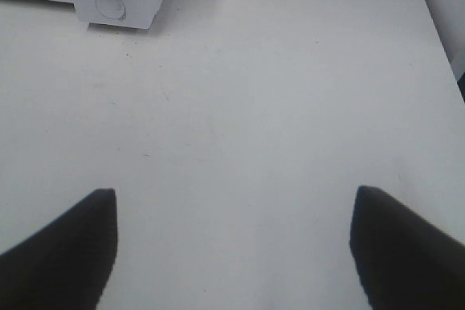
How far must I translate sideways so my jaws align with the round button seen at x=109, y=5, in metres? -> left by 0.144
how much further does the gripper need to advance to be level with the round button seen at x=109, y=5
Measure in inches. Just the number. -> 16.0
